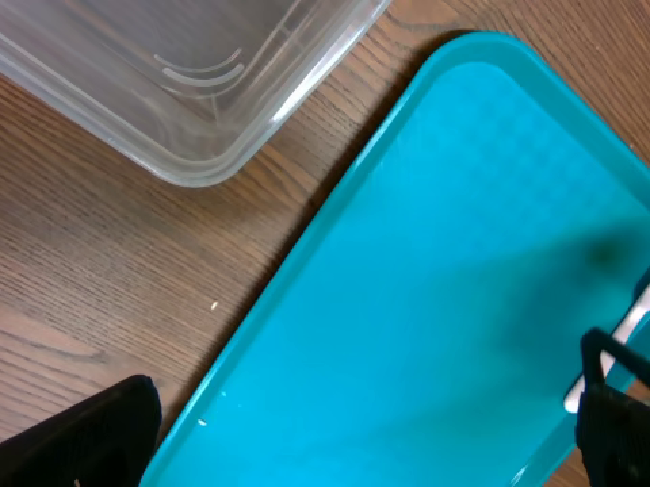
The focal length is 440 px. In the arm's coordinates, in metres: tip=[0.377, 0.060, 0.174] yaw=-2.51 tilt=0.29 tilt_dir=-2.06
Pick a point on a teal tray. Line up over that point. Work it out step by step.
Teal tray: pixel (387, 383)
Where the gripper would land: (289, 203)
Gap right in the image ~ 0.064 m
Gap up in the image ~ -0.139 m
Image right, in the arm's axes = (cos(yaw), sin(yaw)) = (cos(-2.51), sin(-2.51)) = (-0.807, -0.590)
Image up, in the arm's axes = (-sin(yaw), cos(yaw)) = (0.590, -0.807)
Move = gap right * image right + gap up * image up = 0.064 * (-0.807, -0.590) + (-0.139) * (0.590, -0.807) = (-0.134, 0.074) m
Goal = tip + move = (0.377, 0.060) + (-0.134, 0.074) = (0.243, 0.134) m
Length of the move = sqrt((-0.134)**2 + 0.074**2) = 0.153 m
Lined up to begin with (within 0.02 m)? 0.153 >= 0.02, so no
